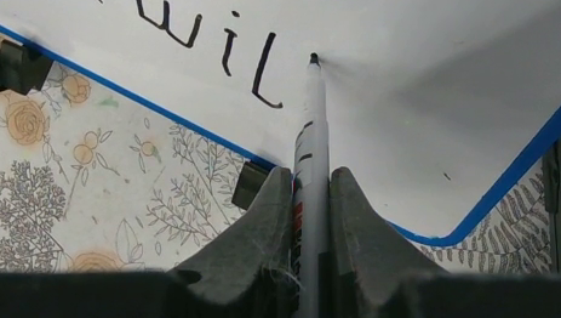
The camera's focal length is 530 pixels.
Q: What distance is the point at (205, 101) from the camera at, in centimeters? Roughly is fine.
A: 25
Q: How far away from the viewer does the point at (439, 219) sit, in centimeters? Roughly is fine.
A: 23
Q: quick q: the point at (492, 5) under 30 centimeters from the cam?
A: yes
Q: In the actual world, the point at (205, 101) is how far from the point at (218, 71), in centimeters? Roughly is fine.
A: 3
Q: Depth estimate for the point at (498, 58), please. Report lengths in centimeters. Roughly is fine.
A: 15
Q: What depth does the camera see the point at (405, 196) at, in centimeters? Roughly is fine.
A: 23
